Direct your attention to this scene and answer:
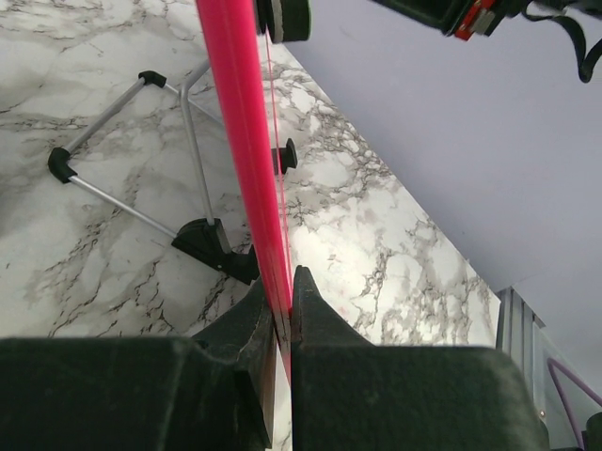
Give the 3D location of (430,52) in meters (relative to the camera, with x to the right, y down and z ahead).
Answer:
(0.175, -0.246, 0.504)

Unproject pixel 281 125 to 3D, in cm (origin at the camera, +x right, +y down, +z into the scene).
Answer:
(-2.6, -12.8, 44.9)

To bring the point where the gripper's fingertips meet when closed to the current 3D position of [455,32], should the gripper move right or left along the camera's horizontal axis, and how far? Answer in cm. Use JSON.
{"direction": "right", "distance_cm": 7.3}

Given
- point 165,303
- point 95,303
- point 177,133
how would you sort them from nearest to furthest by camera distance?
point 95,303
point 165,303
point 177,133

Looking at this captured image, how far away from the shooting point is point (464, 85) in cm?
50.4

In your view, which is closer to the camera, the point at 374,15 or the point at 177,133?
the point at 177,133

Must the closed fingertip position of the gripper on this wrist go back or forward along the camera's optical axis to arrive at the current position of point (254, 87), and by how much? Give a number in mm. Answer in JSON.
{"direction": "back", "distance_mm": 91}

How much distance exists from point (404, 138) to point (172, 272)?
436 mm

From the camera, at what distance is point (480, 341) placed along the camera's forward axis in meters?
0.48

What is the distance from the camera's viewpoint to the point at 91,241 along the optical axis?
0.24 metres

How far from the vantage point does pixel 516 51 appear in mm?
460

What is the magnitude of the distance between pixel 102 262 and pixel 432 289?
1.258ft

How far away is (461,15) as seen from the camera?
0.506ft

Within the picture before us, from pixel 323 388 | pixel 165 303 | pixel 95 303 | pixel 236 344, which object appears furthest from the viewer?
pixel 165 303

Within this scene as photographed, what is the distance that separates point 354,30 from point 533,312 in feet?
1.77

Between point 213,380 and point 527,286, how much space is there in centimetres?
67.2

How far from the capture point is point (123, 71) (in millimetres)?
333

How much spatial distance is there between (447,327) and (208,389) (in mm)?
460

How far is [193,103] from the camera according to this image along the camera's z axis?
0.37 meters

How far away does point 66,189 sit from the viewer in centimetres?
24.9

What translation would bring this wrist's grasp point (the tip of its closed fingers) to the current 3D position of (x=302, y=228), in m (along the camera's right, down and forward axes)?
(0.005, -0.020, 0.230)

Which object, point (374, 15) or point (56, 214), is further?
point (374, 15)

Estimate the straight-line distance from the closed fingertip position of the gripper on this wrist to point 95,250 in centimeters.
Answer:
16.0

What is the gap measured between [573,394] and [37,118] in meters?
0.76

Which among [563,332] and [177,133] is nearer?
[177,133]

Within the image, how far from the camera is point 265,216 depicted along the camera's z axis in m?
0.08

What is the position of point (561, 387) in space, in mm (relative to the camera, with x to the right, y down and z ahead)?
(393, 241, 556)
